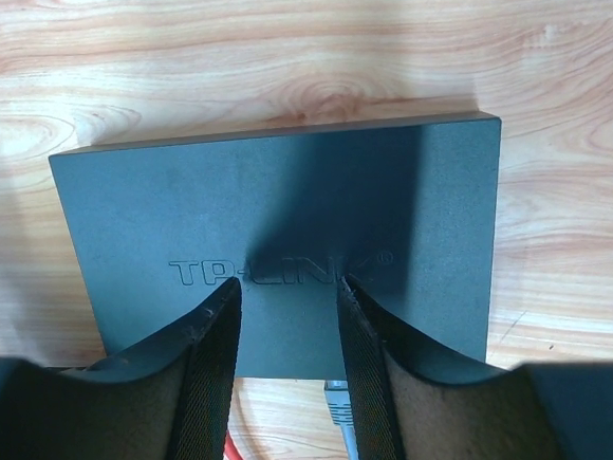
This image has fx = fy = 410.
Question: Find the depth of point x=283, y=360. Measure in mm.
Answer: 163 mm.

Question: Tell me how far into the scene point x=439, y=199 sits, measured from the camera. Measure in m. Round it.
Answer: 0.14 m.

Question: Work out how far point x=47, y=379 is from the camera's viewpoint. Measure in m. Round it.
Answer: 0.04 m.

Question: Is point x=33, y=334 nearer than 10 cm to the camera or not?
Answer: No.

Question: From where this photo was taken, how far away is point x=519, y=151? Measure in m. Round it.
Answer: 0.15 m.

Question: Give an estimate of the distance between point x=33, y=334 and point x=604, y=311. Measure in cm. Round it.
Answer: 27 cm.

